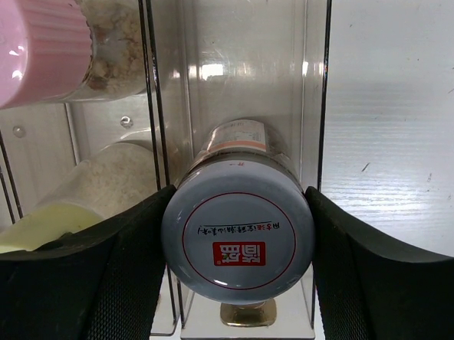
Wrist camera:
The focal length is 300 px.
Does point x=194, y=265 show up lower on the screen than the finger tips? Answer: yes
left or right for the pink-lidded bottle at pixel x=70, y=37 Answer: left
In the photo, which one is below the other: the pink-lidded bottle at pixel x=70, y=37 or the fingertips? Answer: the fingertips
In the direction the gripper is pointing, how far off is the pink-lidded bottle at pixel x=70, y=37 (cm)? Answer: around 1.1 cm
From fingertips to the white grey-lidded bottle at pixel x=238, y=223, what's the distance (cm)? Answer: around 3.8 cm
